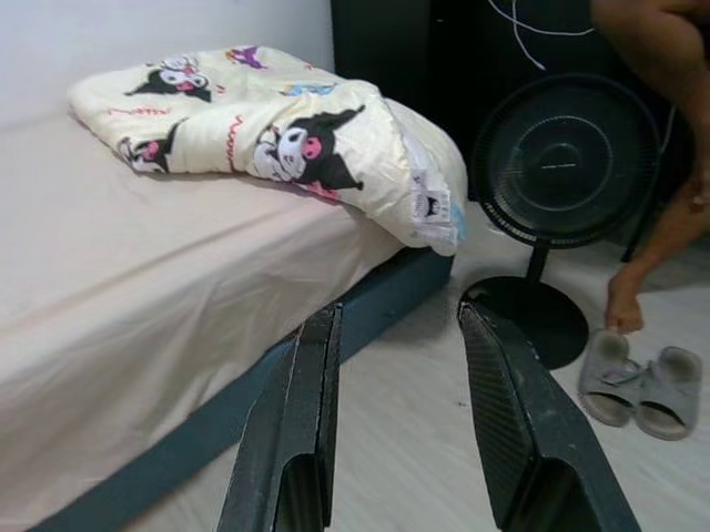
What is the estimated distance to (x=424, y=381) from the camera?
102.6cm

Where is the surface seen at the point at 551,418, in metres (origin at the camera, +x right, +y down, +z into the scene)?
(0.031, 0.025, 0.071)

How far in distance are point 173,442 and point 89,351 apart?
273mm

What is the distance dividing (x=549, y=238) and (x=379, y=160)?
403 mm

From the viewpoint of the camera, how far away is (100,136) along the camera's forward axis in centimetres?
100.9

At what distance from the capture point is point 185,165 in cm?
87.1

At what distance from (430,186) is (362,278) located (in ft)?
0.893

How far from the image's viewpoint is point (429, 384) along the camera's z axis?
1.020 m

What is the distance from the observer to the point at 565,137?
871mm

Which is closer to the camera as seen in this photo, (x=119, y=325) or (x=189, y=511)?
(x=119, y=325)

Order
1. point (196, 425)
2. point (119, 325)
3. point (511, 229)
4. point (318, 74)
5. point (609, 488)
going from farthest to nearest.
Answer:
point (318, 74), point (511, 229), point (196, 425), point (119, 325), point (609, 488)

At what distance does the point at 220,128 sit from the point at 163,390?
18.51 inches

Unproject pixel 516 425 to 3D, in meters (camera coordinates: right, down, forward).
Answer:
(0.026, 0.027, 0.073)

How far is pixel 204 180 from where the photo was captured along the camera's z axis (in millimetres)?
883

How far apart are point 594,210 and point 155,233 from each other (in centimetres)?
81.4

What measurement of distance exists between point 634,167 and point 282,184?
65.8 centimetres

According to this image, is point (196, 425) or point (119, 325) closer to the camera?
point (119, 325)

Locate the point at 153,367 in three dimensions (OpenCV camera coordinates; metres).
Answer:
(-0.300, 0.160, 0.669)

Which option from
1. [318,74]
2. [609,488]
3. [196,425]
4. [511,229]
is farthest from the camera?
[318,74]

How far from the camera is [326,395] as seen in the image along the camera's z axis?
7.7 centimetres

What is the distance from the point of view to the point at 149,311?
2.115 ft

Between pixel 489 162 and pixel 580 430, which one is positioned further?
pixel 489 162

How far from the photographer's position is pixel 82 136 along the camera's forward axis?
1.051 metres
